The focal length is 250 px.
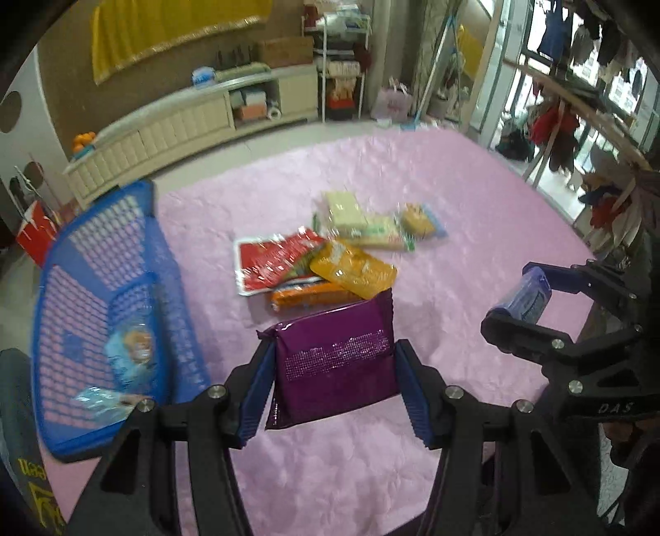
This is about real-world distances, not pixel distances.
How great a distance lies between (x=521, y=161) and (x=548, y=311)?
1.983 m

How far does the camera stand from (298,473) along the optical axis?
178mm

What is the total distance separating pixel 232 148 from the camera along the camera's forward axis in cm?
131.1

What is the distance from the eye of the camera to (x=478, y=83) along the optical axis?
1.156 metres

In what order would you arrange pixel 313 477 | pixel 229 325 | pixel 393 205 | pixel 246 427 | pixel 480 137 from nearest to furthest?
pixel 246 427 → pixel 313 477 → pixel 229 325 → pixel 393 205 → pixel 480 137

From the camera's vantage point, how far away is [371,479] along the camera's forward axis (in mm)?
176

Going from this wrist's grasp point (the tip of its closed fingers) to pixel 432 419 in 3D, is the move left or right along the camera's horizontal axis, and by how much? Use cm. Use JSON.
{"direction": "right", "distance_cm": 3.2}

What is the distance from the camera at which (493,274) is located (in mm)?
311

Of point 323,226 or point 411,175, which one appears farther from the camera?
point 411,175

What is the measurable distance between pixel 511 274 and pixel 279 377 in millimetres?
359

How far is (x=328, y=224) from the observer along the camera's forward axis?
0.316 metres

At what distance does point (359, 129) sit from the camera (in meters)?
1.482

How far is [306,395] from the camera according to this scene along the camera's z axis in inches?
4.22

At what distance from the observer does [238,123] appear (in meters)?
1.300

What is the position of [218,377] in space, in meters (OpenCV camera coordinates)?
(-0.120, 0.105, 0.227)

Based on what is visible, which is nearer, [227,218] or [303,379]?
[303,379]

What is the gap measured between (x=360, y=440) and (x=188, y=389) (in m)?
0.157

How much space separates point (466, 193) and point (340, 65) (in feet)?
4.691

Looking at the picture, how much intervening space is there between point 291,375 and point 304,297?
15.8 cm

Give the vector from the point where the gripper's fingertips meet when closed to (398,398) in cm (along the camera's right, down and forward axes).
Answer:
(6.4, 8.5, 9.3)

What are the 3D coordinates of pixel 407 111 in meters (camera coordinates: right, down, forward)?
(0.550, -1.227, 1.537)

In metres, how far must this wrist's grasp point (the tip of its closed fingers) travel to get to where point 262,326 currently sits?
0.154

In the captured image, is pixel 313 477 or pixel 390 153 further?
pixel 390 153

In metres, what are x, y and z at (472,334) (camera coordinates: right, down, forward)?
(0.163, 0.068, 0.261)

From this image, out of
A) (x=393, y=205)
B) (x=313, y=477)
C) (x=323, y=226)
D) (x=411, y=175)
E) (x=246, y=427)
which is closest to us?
(x=246, y=427)

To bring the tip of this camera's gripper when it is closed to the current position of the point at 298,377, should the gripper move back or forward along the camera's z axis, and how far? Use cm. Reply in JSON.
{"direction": "back", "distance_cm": 2.2}
